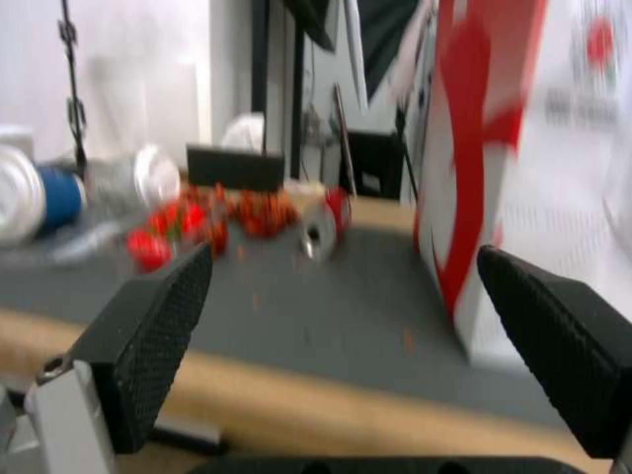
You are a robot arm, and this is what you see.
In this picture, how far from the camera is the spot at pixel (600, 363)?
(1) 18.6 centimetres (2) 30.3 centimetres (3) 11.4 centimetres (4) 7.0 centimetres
(4) 7.0 centimetres
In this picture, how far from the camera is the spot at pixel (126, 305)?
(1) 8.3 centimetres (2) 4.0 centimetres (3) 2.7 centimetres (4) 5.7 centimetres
(1) 8.3 centimetres
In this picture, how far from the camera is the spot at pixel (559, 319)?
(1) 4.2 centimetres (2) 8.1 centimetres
(2) 8.1 centimetres
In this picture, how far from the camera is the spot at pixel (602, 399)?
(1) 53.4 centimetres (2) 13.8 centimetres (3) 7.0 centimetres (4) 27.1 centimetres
(3) 7.0 centimetres
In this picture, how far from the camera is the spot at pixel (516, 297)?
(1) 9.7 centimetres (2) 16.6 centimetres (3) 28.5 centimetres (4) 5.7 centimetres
(1) 9.7 centimetres
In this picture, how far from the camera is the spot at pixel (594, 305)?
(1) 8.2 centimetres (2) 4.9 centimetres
(1) 8.2 centimetres
